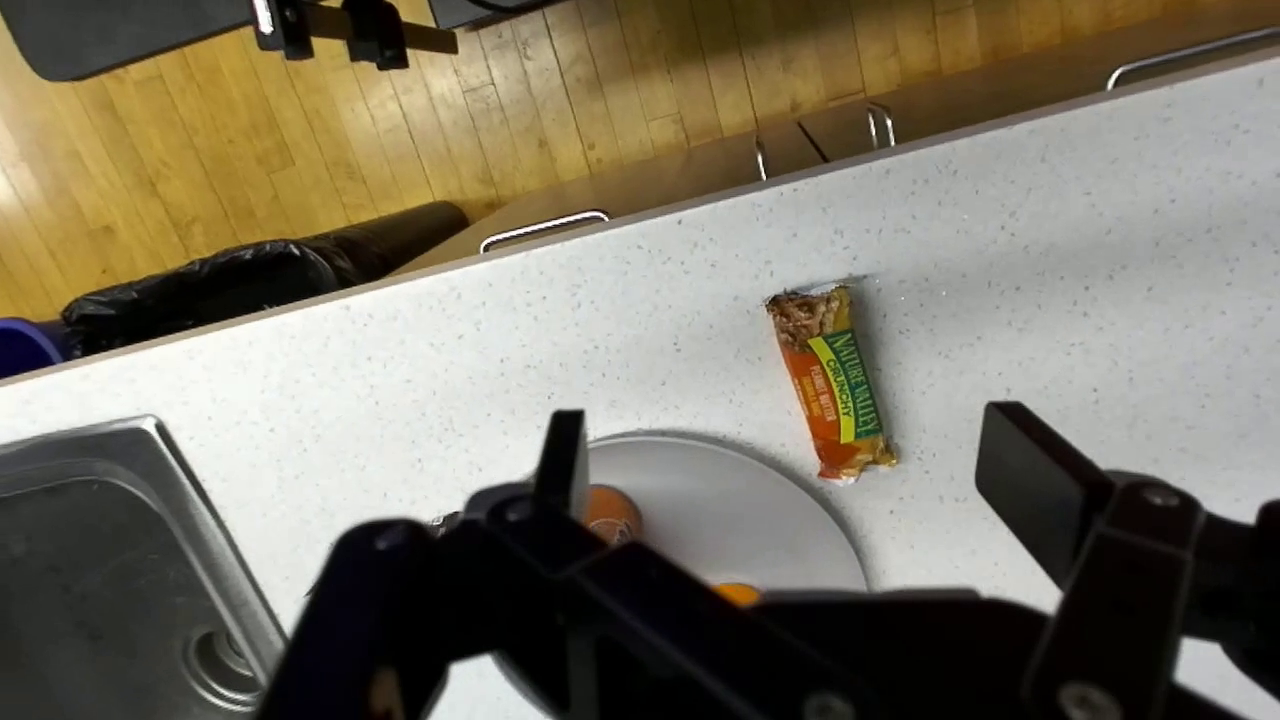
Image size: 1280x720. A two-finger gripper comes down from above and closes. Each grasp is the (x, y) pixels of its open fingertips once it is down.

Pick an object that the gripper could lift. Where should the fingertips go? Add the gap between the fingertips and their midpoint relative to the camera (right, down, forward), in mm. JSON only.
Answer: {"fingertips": [[779, 395], [884, 367]], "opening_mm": 60, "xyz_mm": [106, 17, 418]}

